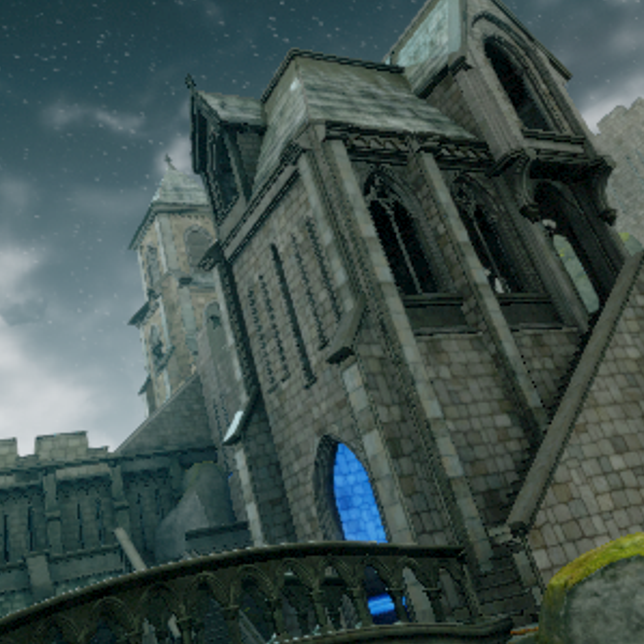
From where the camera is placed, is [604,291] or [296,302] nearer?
[296,302]

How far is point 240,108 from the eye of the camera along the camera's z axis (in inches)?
992

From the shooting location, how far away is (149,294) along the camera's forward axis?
136 ft

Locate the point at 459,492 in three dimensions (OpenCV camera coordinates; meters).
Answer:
(2.78, 3.44, 15.52)

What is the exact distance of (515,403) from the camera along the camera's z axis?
1805cm

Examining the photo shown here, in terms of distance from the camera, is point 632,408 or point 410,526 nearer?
point 410,526

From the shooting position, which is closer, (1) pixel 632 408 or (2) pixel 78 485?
(1) pixel 632 408

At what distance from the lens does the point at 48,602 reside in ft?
28.2

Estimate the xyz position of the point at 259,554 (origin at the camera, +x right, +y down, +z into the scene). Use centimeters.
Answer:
(-96, 323, 1027)

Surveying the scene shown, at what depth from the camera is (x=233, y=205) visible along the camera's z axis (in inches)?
916

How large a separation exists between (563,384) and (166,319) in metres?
26.9

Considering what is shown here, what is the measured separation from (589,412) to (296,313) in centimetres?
829

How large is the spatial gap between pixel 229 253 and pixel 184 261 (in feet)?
66.6

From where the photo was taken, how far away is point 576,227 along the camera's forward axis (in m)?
24.2

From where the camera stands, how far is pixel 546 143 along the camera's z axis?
23173mm

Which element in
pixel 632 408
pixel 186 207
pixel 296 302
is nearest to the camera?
pixel 632 408

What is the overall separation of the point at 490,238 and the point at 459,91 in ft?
19.8

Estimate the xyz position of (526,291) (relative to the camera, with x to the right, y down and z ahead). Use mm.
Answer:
(5866, -1050, 21098)

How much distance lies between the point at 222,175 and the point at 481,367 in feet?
41.7

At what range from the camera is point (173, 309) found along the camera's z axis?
136ft

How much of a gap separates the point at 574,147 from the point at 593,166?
35.4 inches

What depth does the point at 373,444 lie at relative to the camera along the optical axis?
52.6 ft

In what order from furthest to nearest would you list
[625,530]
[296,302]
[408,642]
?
1. [296,302]
2. [625,530]
3. [408,642]
